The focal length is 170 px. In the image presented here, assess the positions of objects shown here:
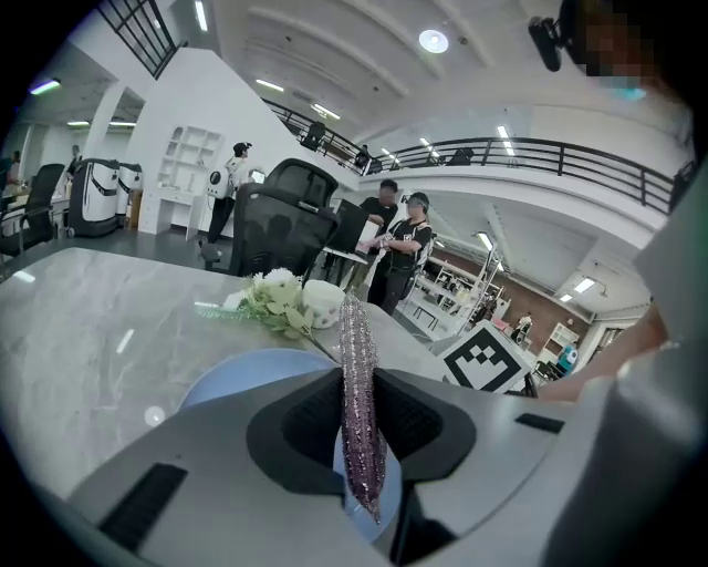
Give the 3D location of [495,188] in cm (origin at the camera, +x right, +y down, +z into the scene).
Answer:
(192.3, -135.7, 174.7)

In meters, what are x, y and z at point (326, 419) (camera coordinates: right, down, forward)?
(-0.017, 0.073, 0.076)

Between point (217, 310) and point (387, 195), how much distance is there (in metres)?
2.094

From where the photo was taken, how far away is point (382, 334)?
0.472 metres

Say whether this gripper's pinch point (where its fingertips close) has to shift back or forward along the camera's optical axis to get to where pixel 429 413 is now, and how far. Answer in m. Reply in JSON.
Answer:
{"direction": "back", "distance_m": 0.055}

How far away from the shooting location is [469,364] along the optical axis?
392 mm

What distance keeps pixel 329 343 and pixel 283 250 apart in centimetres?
57.5

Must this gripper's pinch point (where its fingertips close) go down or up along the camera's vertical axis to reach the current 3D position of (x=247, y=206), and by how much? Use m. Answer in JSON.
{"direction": "up", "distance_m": 0.343}

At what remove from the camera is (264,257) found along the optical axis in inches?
27.96

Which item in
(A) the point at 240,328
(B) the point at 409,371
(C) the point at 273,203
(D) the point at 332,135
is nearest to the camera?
(A) the point at 240,328

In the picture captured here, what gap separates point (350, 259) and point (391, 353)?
146.2 cm

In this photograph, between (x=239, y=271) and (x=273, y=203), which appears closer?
(x=273, y=203)

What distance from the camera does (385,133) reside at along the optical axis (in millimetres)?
3847

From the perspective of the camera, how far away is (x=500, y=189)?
168.4cm

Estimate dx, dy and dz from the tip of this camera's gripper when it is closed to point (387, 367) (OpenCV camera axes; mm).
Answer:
(59, 128, 236)

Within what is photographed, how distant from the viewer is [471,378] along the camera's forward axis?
0.369 metres

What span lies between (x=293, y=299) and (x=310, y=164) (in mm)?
565

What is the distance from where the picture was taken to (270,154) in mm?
2424

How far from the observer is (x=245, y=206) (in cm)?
50.8

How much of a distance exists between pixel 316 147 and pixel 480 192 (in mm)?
4189

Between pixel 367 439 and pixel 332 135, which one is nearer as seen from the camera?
pixel 367 439

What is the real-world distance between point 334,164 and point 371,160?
1257 millimetres

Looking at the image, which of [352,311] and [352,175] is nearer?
[352,311]

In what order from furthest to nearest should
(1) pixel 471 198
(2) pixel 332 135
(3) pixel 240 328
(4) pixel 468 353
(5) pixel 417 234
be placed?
(2) pixel 332 135 > (1) pixel 471 198 > (5) pixel 417 234 > (4) pixel 468 353 > (3) pixel 240 328

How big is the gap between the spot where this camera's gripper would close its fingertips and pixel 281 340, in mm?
246

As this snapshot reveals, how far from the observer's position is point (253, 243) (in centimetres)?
62.5

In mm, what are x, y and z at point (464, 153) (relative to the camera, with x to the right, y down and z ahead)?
(2038, -2537, 2372)
